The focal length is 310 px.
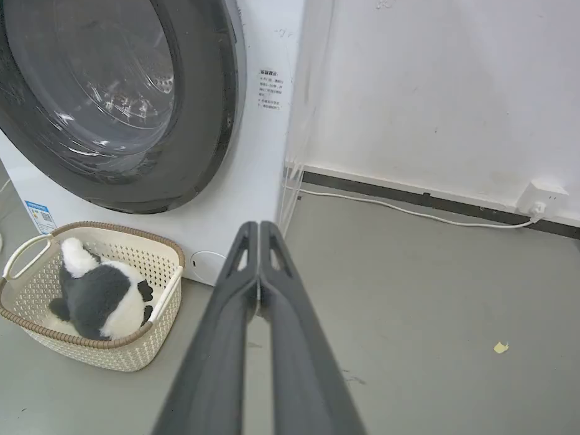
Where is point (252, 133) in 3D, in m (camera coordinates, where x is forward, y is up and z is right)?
(0.419, 0.117, -0.053)

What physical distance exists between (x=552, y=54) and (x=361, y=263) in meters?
0.65

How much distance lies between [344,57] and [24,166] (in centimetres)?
80.7

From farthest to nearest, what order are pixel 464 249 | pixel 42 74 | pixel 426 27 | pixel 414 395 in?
pixel 464 249, pixel 426 27, pixel 414 395, pixel 42 74

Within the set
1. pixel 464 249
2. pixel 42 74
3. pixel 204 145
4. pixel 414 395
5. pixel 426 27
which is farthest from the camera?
pixel 464 249

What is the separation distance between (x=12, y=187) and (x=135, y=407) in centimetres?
86.6

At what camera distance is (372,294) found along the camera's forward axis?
755 mm

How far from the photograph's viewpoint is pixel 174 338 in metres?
0.59

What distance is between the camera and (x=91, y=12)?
1.295 feet

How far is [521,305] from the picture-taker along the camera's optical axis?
31.05 inches

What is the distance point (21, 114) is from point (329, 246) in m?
0.74

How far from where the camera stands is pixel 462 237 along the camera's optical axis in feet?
3.13

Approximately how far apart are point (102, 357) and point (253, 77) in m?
0.49

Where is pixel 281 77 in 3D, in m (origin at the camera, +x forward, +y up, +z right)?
(0.368, 0.170, -0.012)

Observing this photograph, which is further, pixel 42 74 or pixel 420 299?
pixel 420 299

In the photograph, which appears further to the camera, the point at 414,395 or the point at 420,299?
the point at 420,299

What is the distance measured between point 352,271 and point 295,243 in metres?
0.16

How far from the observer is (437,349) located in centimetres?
66.9

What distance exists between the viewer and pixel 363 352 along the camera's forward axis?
2.102 feet

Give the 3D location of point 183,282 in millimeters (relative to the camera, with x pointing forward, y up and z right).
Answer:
(687, -151, -248)

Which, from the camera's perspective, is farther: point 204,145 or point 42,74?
point 42,74

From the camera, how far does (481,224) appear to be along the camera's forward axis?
3.288 ft

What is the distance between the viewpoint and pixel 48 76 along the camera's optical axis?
461mm
